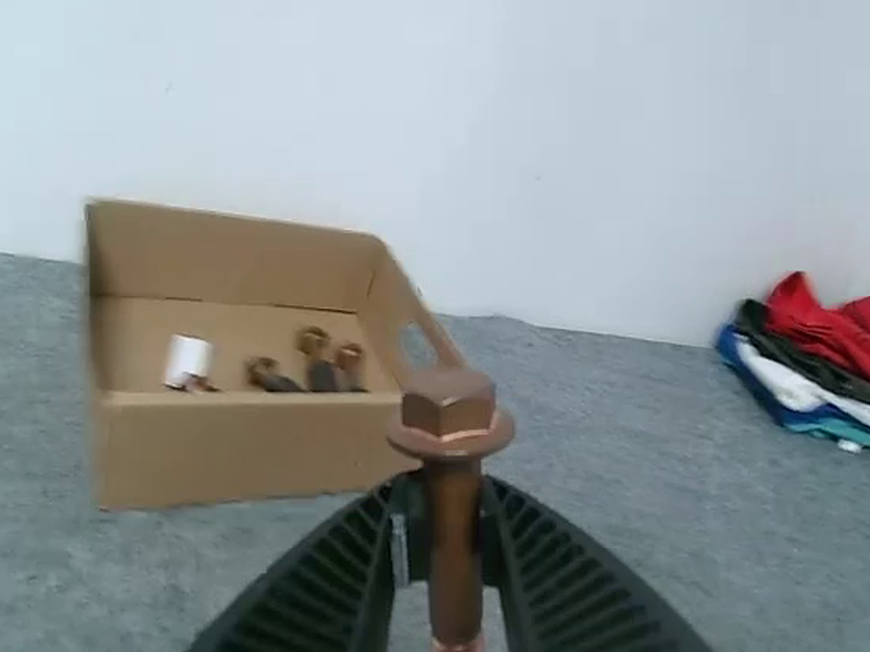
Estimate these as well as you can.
[request] To push the box at pixel [238, 284] off the nearer of the photo's left and right edges, which side of it do I poke, right or left?
(A) left (B) right
[reply] (B) right
[request] To push the box at pixel [238, 284] off the farther of the photo's left and right edges, which side of it do I poke, left or right?
(A) left (B) right
[reply] (A) left
